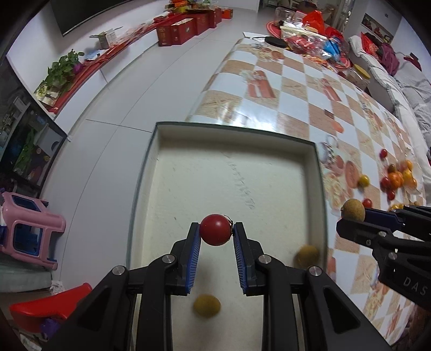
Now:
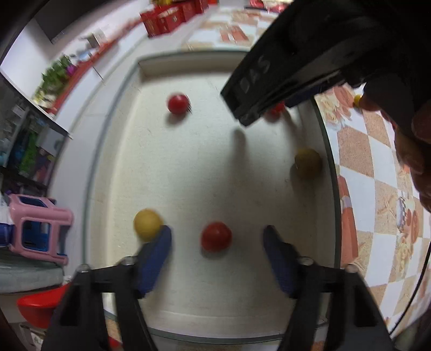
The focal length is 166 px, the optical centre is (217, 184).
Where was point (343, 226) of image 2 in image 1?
hidden
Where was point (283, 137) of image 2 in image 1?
[291, 233]
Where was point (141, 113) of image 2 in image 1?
[165, 196]
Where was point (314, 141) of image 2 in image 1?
[318, 240]
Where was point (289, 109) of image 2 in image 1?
[302, 202]
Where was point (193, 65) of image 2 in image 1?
[217, 138]
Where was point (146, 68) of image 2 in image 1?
[165, 132]
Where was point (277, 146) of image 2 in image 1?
[288, 242]
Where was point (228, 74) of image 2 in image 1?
[252, 157]
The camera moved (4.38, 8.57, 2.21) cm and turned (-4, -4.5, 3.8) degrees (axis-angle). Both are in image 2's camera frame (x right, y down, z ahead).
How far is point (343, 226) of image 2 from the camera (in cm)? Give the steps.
Same point in image 1: hidden, so can't triangulate
Depth ≈ 12.6 cm
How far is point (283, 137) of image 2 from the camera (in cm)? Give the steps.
Same point in image 1: (291, 233)
Lens distortion: too large to triangulate
Depth ≈ 15.1 cm
